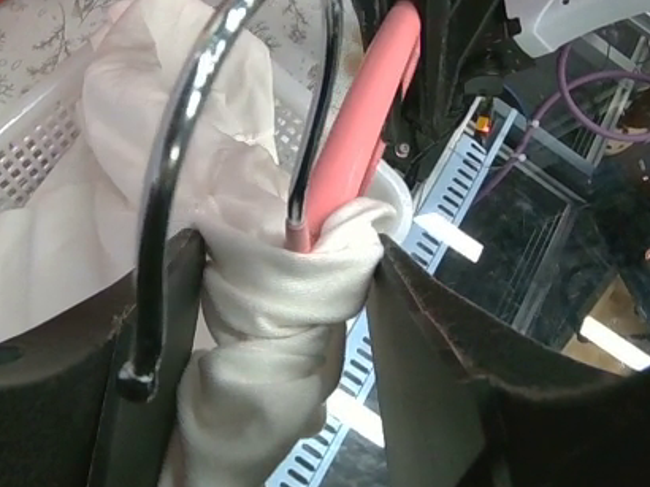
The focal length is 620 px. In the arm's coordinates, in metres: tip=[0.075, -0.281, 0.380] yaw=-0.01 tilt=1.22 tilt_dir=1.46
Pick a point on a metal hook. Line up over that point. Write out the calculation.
Metal hook: at (197, 75)
Going straight down, the gripper lands at: (276, 243)
Error right in the image ~ -0.027 m
Error up in the image ~ 0.006 m
Image right, in the arm's axes = (cos(yaw), sin(yaw)) = (cos(-0.01), sin(-0.01)) = (1.000, -0.010)
Image up, in the arm's axes = (-sin(yaw), cos(yaw)) = (0.010, 1.000)
Move = error right * image right + error up * image up = -0.027 * (1.000, -0.010) + 0.006 * (0.010, 1.000) = (-0.027, 0.006) m
Goal = tip + move = (0.075, -0.281) + (-0.027, 0.006) = (0.048, -0.275) m
Length of the move = sqrt((-0.027)**2 + 0.006**2) = 0.028 m
Lined up already (within 0.02 m)? 0.028 >= 0.02, so no
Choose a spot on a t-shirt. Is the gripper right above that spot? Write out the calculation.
T-shirt: at (257, 414)
Going straight down, the gripper lands at: (276, 243)
Error right in the image ~ -0.008 m
Error up in the image ~ -0.038 m
Image right, in the arm's axes = (cos(yaw), sin(yaw)) = (cos(-0.01), sin(-0.01)) = (1.000, -0.010)
Image up, in the arm's axes = (-sin(yaw), cos(yaw)) = (0.010, 1.000)
Move = error right * image right + error up * image up = -0.008 * (1.000, -0.010) + (-0.038) * (0.010, 1.000) = (-0.008, -0.038) m
Goal = tip + move = (0.075, -0.281) + (-0.008, -0.038) = (0.067, -0.319) m
Length of the move = sqrt((-0.008)**2 + (-0.038)**2) = 0.039 m
Lined up (within 0.02 m)? 0.039 >= 0.02, so no
